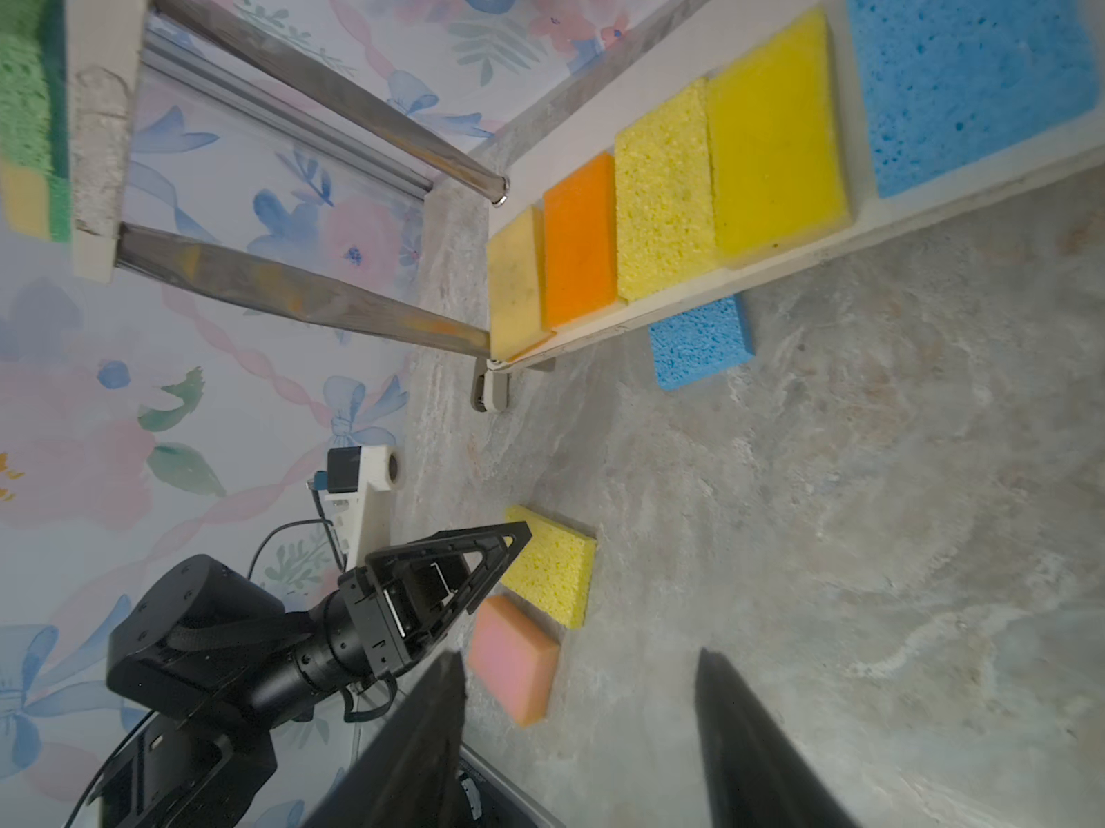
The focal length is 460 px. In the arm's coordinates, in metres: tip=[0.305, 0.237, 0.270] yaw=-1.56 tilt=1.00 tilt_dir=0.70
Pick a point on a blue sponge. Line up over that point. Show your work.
Blue sponge: at (975, 73)
Going straight down, the gripper lands at: (878, 583)
Gap right in the image ≈ 0.085 m
Gap up in the image ≈ 0.209 m
Image right, in the arm's axes = (cos(yaw), sin(yaw)) = (cos(-1.56), sin(-1.56)) = (0.011, -1.000)
Image up, in the arm's axes = (-sin(yaw), cos(yaw)) = (1.000, 0.011)
Move = gap right * image right + gap up * image up = 0.085 * (0.011, -1.000) + 0.209 * (1.000, 0.011) = (0.210, -0.083) m
Goal = tip + move = (0.305, 0.237) + (0.210, -0.083) = (0.515, 0.154) m
Distance to move = sqrt(0.210^2 + (-0.083)^2) = 0.226 m
Lined up already (within 0.02 m)? 0.226 >= 0.02, so no
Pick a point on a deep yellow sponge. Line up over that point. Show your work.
Deep yellow sponge: at (782, 202)
Going straight down, the gripper lands at: (878, 583)
Gap right in the image ≈ 0.001 m
Gap up in the image ≈ 0.191 m
Image right, in the arm's axes = (cos(yaw), sin(yaw)) = (cos(-1.56), sin(-1.56)) = (0.011, -1.000)
Image up, in the arm's axes = (-sin(yaw), cos(yaw)) = (1.000, 0.011)
Move = gap right * image right + gap up * image up = 0.001 * (0.011, -1.000) + 0.191 * (1.000, 0.011) = (0.191, 0.001) m
Goal = tip + move = (0.305, 0.237) + (0.191, 0.001) = (0.496, 0.238) m
Distance to move = sqrt(0.191^2 + 0.001^2) = 0.191 m
Lined up already (within 0.02 m)? 0.191 >= 0.02, so no
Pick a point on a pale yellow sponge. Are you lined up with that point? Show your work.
Pale yellow sponge: at (547, 576)
Going straight down, the gripper lands at: (878, 583)
Gap right in the image ≈ -0.272 m
Gap up in the image ≈ -0.008 m
Image right, in the arm's axes = (cos(yaw), sin(yaw)) = (cos(-1.56), sin(-1.56)) = (0.011, -1.000)
Image up, in the arm's axes = (-sin(yaw), cos(yaw)) = (1.000, 0.011)
Move = gap right * image right + gap up * image up = -0.272 * (0.011, -1.000) + (-0.008) * (1.000, 0.011) = (-0.011, 0.272) m
Goal = tip + move = (0.305, 0.237) + (-0.011, 0.272) = (0.294, 0.509) m
Distance to move = sqrt((-0.011)^2 + 0.272^2) = 0.272 m
Lined up (within 0.02 m)? 0.272 >= 0.02, so no
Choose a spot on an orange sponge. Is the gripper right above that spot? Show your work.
Orange sponge: at (514, 653)
Going straight down, the gripper lands at: (878, 583)
Gap right in the image ≈ -0.304 m
Gap up in the image ≈ -0.074 m
Image right, in the arm's axes = (cos(yaw), sin(yaw)) = (cos(-1.56), sin(-1.56)) = (0.011, -1.000)
Image up, in the arm's axes = (-sin(yaw), cos(yaw)) = (1.000, 0.011)
Move = gap right * image right + gap up * image up = -0.304 * (0.011, -1.000) + (-0.074) * (1.000, 0.011) = (-0.077, 0.303) m
Goal = tip + move = (0.305, 0.237) + (-0.077, 0.303) = (0.228, 0.540) m
Distance to move = sqrt((-0.077)^2 + 0.303^2) = 0.313 m
Lined up (within 0.02 m)? 0.313 >= 0.02, so no
